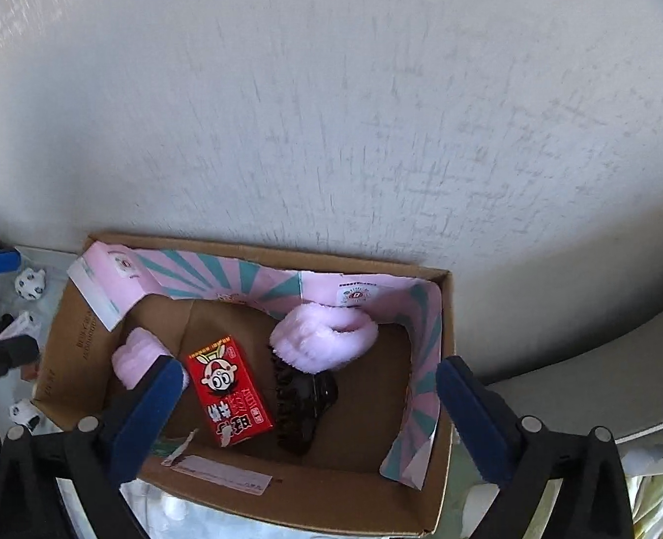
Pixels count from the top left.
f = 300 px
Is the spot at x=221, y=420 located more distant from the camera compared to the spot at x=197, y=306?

No

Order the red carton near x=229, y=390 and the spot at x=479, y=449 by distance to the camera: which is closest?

The spot at x=479, y=449

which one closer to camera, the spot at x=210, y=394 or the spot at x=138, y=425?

The spot at x=138, y=425

